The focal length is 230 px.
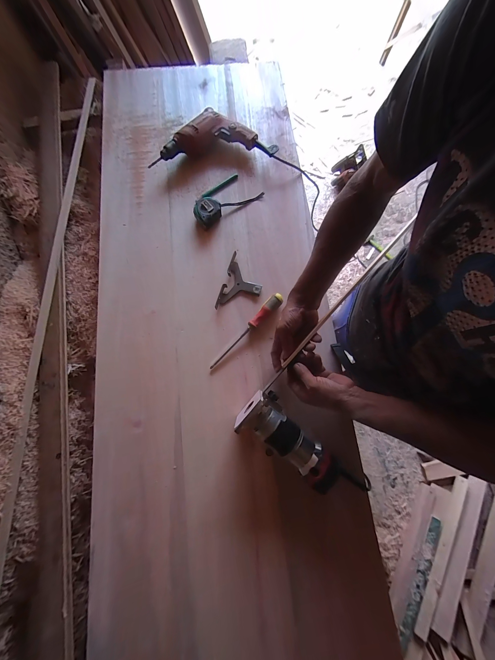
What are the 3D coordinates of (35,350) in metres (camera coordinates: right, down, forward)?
(-0.500, 0.049, 0.543)

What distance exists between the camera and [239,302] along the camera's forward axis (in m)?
0.571

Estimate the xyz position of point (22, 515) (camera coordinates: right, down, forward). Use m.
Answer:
(-0.475, 0.392, 0.485)

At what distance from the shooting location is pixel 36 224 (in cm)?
62.2

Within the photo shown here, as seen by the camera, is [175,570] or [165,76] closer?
[175,570]

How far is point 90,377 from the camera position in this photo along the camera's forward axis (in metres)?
0.606

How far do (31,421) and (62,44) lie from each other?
122.6 centimetres

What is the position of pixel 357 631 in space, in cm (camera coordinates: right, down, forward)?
(20.7, 57.0, 43.4)

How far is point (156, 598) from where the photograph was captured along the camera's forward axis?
44.2 cm

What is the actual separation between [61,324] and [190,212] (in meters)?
0.435

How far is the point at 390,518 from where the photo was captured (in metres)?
1.084

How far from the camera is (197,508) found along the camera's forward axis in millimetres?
490

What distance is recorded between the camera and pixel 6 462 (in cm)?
48.8

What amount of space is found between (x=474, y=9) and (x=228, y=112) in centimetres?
75.0

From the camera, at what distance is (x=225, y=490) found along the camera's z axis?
50.3 centimetres

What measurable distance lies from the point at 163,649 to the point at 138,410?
0.423 metres

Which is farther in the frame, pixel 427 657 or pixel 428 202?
pixel 427 657

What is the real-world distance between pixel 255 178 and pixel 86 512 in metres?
0.965

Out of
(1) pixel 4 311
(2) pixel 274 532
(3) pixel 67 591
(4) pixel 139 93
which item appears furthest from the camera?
(4) pixel 139 93

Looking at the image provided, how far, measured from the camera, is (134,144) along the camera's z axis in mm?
668

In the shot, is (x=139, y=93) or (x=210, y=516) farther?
(x=139, y=93)

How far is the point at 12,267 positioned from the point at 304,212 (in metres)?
0.790

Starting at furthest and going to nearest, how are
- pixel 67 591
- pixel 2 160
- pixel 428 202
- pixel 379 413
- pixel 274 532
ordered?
1. pixel 2 160
2. pixel 67 591
3. pixel 274 532
4. pixel 379 413
5. pixel 428 202
